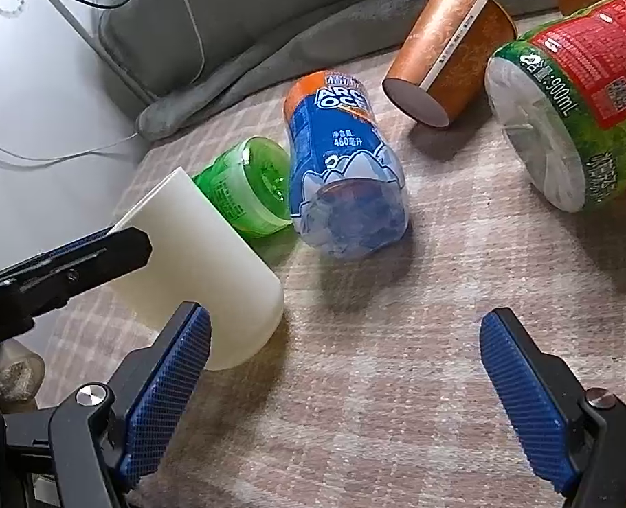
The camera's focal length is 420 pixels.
Could you estimate how far point x=276, y=266 is from the camera, in m? Tell me briefly. Depth: 0.286m.
What depth does the camera see point x=308, y=317 at, in m? Tell me briefly. About 0.245m.
Find the distance between point x=359, y=14 and the camera. (Unit: m) Tell me briefly. The depth is 0.353m.
Is it the case that point x=317, y=337 is closer to the camera than point x=501, y=239? Answer yes or no. No.
Quick one: point x=118, y=411 or point x=301, y=14, which is farther out from the camera? Tell me briefly. point x=301, y=14
Please determine how far apart point x=308, y=317 and point x=359, y=14 are. (Unit: m) Tell me briefly. Straight line: 0.288m.
Not the pixel distance, the real one: how far is point x=501, y=239 from point x=118, y=411, in m? Tell me briefly. 0.185m
